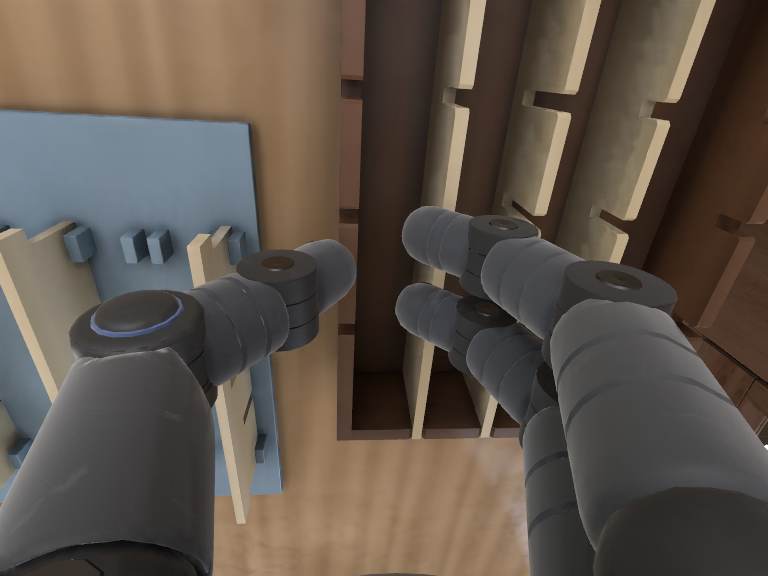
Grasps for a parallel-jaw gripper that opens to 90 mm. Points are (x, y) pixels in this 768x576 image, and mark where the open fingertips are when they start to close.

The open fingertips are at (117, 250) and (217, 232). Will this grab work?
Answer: No

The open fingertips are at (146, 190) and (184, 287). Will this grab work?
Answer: Yes

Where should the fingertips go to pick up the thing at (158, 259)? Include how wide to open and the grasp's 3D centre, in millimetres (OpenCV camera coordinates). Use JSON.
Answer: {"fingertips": [[153, 198], [177, 281]], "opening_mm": 52, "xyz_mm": [-130, -27, 242]}

